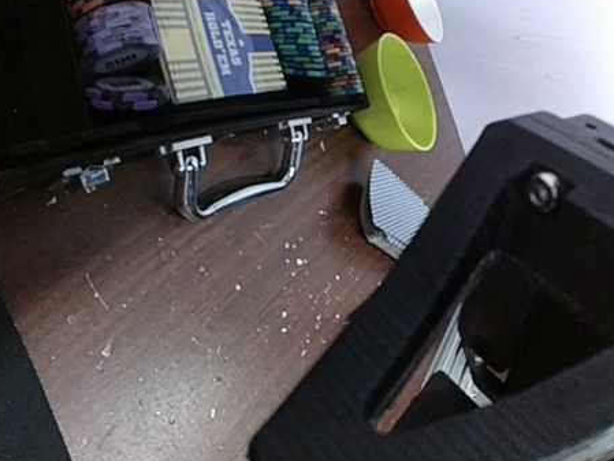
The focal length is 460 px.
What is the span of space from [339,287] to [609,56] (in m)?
0.560

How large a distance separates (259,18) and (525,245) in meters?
0.247

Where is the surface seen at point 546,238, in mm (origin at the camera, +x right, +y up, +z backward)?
(43, -1, -75)

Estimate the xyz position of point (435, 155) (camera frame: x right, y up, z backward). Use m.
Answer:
(0.164, 0.097, -0.569)

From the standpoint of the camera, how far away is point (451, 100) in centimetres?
69.7

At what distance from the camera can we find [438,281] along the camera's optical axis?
0.074 m

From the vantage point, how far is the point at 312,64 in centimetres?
29.3

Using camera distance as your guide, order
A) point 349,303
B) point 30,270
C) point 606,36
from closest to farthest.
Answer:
point 30,270 < point 349,303 < point 606,36

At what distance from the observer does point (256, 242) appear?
281 millimetres

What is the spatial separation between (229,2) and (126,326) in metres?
0.189

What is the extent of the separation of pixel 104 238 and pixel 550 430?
19.6 cm

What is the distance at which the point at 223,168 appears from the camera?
269 millimetres

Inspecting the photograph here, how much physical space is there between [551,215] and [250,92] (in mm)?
213

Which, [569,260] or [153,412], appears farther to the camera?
[153,412]

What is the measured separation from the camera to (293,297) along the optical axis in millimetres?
297

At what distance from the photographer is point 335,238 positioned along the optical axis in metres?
0.352

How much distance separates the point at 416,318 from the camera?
2.80 inches

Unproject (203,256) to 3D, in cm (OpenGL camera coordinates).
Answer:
(-5.6, -1.4, -24.5)

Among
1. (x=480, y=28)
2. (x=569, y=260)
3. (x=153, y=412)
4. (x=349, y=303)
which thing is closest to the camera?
(x=569, y=260)

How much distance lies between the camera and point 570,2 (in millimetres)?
549

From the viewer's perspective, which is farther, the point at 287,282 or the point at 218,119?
the point at 287,282

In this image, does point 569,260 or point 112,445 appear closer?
point 569,260

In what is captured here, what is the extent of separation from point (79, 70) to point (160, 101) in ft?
0.130
